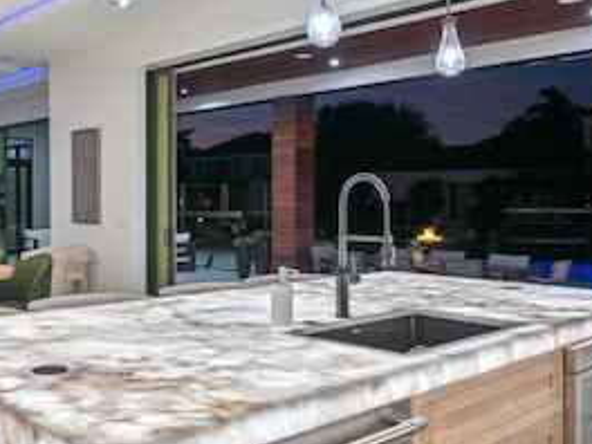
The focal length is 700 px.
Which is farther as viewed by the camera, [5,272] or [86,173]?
[86,173]

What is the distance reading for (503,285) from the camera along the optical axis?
330 cm

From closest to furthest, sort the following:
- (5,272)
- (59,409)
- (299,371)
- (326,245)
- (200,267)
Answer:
(59,409), (299,371), (5,272), (326,245), (200,267)

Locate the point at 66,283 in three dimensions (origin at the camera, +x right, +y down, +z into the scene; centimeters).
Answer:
(-239, 64, 705)

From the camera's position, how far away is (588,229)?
8.60 meters

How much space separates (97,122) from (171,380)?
6.10 m

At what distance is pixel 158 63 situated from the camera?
658cm

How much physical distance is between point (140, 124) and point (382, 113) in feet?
12.7

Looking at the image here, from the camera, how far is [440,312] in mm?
2526

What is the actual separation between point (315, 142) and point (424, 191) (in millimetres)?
1588

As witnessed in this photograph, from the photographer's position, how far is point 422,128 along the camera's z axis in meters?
9.51

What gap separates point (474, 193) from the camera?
30.3 ft

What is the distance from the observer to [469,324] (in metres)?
2.41

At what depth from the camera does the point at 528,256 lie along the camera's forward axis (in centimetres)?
854

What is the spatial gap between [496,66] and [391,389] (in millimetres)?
6967

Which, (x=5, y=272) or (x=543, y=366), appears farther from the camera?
(x=5, y=272)

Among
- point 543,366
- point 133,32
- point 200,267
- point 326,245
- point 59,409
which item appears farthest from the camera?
point 200,267

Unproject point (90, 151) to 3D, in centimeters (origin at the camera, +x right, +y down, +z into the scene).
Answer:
(-218, -75, 718)

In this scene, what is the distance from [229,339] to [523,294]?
146 cm

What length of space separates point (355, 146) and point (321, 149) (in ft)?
1.59

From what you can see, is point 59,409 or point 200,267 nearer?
point 59,409

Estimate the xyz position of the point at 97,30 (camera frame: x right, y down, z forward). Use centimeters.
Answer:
(-192, -186, 651)

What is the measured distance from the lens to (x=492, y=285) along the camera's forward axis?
3.30 meters
